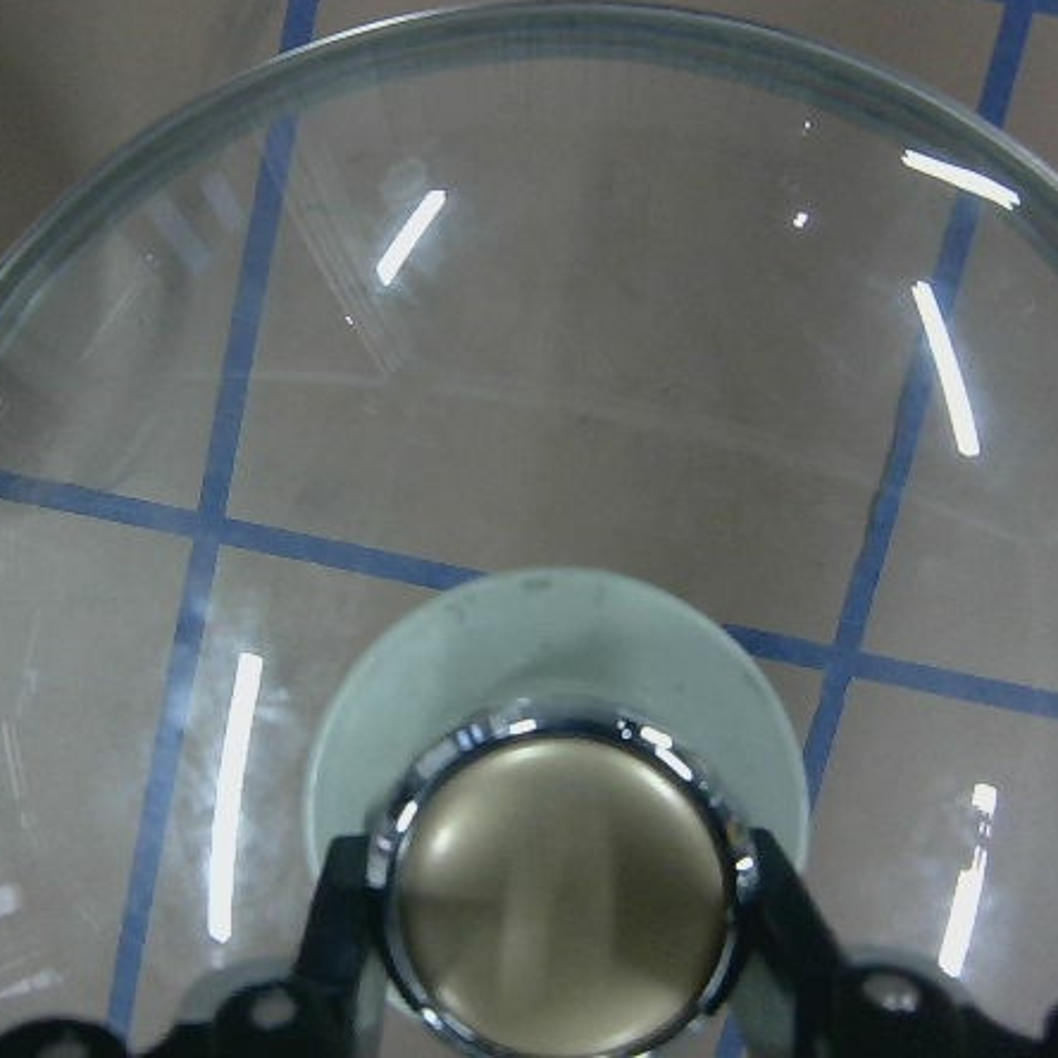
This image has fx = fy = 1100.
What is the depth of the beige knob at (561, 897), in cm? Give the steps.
Actual span ≈ 4.1 cm
Edges: (396, 897), (725, 897)
Span in pixels = 725 - 396 = 329 px
Depth = focal length * actual span / span in pixels = 1100 * 4.1 / 329 = 13.7 cm
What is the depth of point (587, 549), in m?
0.40
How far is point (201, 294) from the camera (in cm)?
34.3
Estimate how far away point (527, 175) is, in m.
0.33
